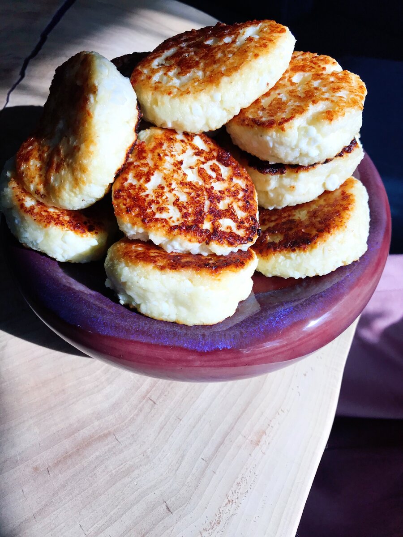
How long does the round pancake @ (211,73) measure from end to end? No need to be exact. 7 cm
